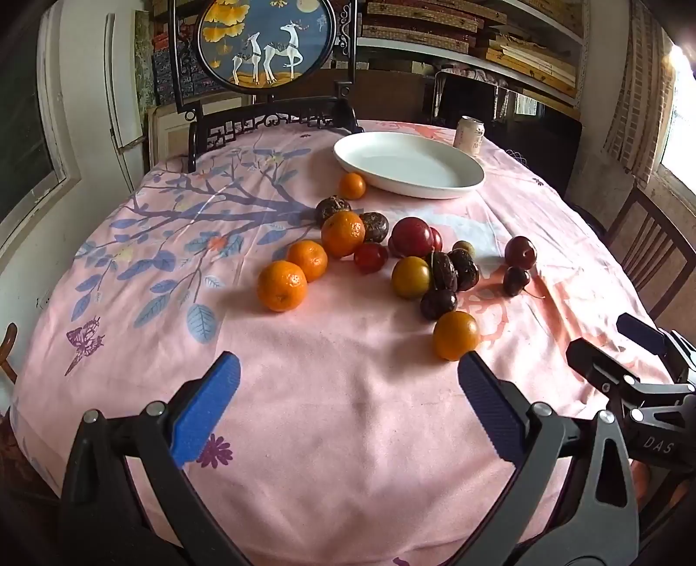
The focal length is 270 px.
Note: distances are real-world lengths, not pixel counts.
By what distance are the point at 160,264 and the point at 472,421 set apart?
0.335 m

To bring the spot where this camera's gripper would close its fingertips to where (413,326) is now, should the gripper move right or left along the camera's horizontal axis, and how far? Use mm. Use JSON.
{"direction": "right", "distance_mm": 54}

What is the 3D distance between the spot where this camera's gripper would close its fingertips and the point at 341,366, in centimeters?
6.2

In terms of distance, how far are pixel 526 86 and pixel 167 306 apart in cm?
176.5

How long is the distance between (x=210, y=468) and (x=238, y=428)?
0.118ft

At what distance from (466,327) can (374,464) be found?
0.112 metres

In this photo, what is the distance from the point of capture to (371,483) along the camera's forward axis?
12.5 centimetres

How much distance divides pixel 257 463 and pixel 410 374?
0.123m

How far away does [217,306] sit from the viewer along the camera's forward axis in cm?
21.4

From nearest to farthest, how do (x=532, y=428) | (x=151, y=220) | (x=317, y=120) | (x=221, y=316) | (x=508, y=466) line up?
(x=532, y=428) < (x=508, y=466) < (x=221, y=316) < (x=151, y=220) < (x=317, y=120)

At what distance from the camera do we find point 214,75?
0.371 m

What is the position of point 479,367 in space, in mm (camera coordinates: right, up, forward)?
(51, -35, 90)

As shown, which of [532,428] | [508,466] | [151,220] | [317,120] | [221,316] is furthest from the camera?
[317,120]

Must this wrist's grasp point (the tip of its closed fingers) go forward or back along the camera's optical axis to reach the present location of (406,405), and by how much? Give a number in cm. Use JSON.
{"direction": "forward", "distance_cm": 3.4}

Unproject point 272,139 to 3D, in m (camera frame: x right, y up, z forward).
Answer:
(-0.173, 0.310, 0.535)

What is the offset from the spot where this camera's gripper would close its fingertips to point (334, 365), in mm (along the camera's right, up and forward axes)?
(-10, -29, 55)

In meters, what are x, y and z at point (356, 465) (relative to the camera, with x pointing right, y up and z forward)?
(0.005, -0.115, 0.134)

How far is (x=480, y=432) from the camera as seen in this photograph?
5.76 inches

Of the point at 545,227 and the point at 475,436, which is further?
the point at 545,227

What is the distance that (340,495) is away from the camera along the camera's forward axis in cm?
11.9

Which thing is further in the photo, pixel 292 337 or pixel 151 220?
pixel 151 220

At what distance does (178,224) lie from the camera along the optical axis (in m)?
0.304

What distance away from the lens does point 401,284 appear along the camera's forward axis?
0.220 m

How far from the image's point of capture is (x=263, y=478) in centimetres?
12.3

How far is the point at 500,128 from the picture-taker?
78.11 inches

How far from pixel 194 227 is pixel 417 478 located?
350mm
